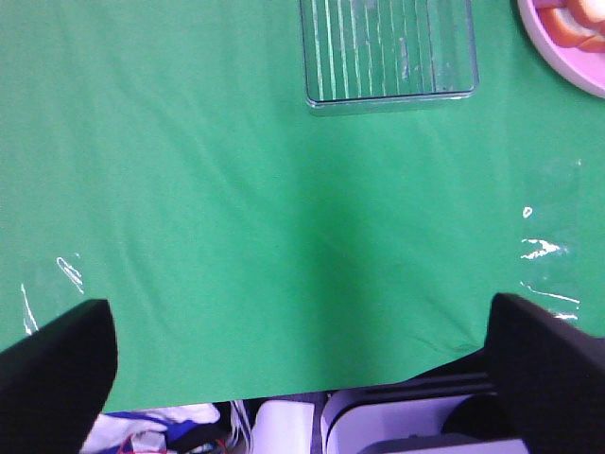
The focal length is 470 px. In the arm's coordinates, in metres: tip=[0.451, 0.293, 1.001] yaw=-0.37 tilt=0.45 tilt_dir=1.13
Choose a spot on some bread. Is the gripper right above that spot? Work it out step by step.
Bread: at (563, 30)
Going straight down, the gripper lands at: (283, 271)
Error right in the image: about 0.230 m
Error up in the image: about 0.203 m
Image right, in the arm's axes = (cos(yaw), sin(yaw)) = (cos(-0.37), sin(-0.37)) = (0.932, -0.362)
Image up, in the arm's axes = (-sin(yaw), cos(yaw)) = (0.362, 0.932)
Move = error right * image right + error up * image up = 0.230 * (0.932, -0.362) + 0.203 * (0.362, 0.932) = (0.288, 0.106) m
New position = tip + move = (0.451, 0.293) + (0.288, 0.106) = (0.739, 0.399) m
Length of the move = sqrt(0.288^2 + 0.106^2) = 0.307 m
Lined up (within 0.02 m)? 0.307 >= 0.02, so no
